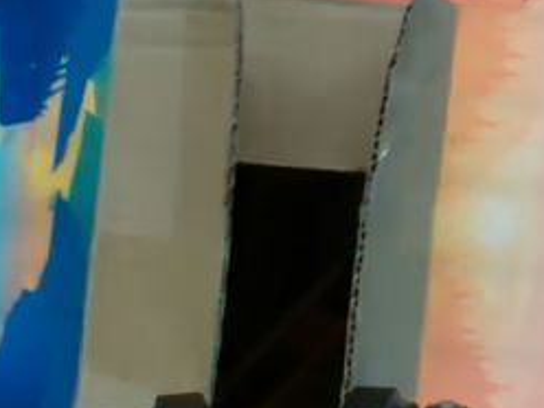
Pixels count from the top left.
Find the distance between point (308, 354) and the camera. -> 44.1 cm
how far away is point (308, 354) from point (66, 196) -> 13.2 cm
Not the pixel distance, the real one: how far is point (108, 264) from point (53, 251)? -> 15.1 cm
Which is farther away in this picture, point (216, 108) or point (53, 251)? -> Point (53, 251)
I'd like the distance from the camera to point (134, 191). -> 31.7 cm
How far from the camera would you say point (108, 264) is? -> 31.8 cm
